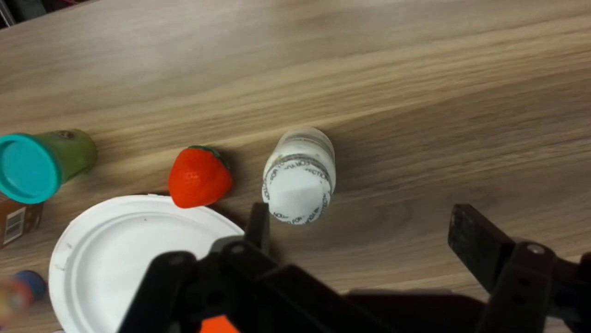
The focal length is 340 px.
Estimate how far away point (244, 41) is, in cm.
24.8
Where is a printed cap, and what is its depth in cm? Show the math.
Location: (298, 192)
Edges: (262, 189), (331, 189)
Span in pixels = 331 - 262 = 69 px
True span ≈ 3.9 cm
Distance from the camera = focal length × true span / span in pixels = 340 × 3.9 / 69 = 19.2 cm
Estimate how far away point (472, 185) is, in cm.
26.8
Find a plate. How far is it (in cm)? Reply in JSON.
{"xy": [116, 250], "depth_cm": 31.4}
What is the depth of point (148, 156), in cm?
28.3
